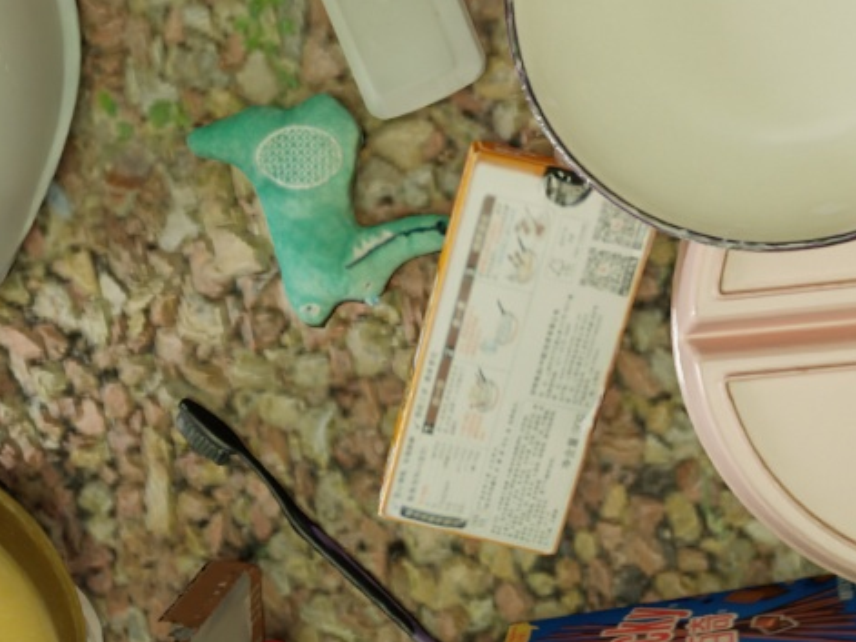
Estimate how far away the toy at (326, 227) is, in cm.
65.5
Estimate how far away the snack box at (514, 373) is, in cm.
65.4
